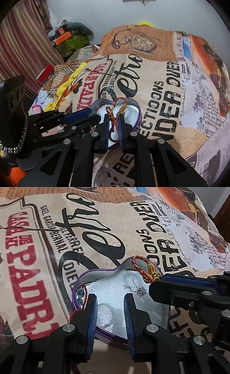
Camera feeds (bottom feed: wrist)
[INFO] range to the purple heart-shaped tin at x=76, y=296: 0.143 m
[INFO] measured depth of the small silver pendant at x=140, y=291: 0.166 m
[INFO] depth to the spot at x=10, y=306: 0.129 m
